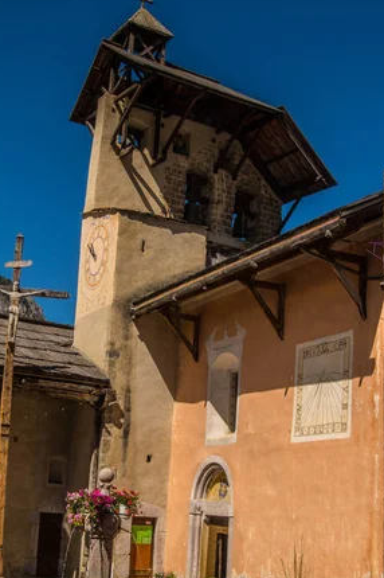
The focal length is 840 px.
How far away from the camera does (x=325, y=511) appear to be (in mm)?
13487

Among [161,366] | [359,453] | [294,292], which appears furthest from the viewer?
[161,366]

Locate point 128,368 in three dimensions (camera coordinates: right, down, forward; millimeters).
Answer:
(-1398, 1751, 18297)

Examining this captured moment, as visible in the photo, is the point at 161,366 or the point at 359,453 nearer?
the point at 359,453

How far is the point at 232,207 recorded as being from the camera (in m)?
21.1

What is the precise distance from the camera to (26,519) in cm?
1893

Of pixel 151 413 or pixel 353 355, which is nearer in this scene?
pixel 353 355

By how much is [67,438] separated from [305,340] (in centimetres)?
749

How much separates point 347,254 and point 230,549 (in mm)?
6137

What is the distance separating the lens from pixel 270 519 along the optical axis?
48.6 feet

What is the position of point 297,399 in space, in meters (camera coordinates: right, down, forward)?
(1.86, 1.95, 14.72)

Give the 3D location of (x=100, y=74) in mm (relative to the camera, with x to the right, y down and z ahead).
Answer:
(-2249, -5231, 20647)

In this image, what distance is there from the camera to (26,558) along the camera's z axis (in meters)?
18.8

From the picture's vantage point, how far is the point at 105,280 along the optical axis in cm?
1908

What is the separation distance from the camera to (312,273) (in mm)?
15109

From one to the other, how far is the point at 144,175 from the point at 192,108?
2177 mm

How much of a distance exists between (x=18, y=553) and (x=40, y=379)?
4465 millimetres

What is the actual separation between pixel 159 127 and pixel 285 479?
379 inches

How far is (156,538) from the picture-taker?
700 inches

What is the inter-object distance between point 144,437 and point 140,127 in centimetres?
755

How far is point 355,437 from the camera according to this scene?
1317 cm

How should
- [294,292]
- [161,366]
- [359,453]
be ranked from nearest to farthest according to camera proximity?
[359,453] < [294,292] < [161,366]

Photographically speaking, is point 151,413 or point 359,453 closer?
point 359,453
